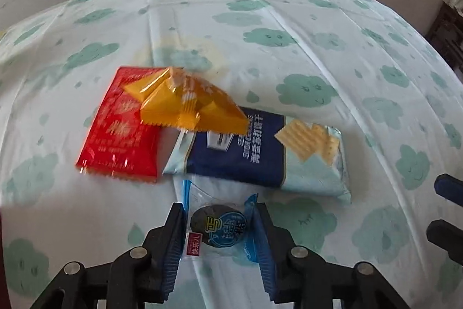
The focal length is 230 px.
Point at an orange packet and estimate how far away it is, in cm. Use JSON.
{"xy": [175, 98], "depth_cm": 12.4}
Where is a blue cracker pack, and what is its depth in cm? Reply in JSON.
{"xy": [254, 158], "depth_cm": 13.8}
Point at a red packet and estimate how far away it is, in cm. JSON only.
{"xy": [119, 146], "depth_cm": 14.1}
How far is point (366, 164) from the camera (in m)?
0.16
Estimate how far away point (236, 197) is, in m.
0.14
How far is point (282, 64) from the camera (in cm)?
21.6
